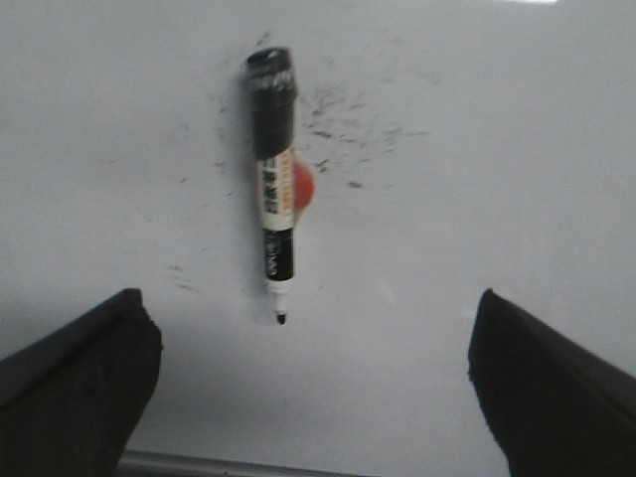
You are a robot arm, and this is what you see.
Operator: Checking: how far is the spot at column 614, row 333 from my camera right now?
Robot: 27.8 cm, roughly.
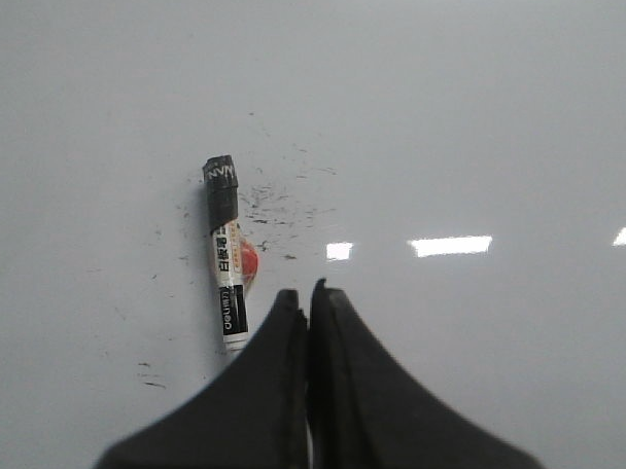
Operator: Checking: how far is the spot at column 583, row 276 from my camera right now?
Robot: 33.7 cm, roughly.
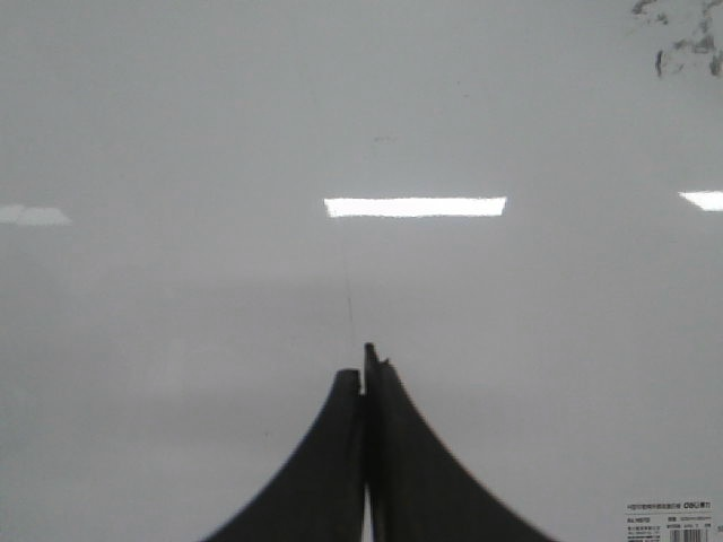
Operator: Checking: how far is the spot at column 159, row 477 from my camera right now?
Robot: 32.6 cm, roughly.
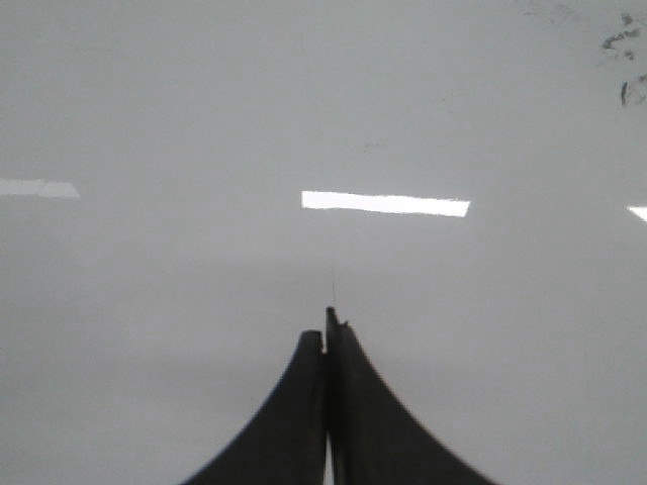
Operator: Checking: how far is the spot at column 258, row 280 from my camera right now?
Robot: 32.0 cm, roughly.
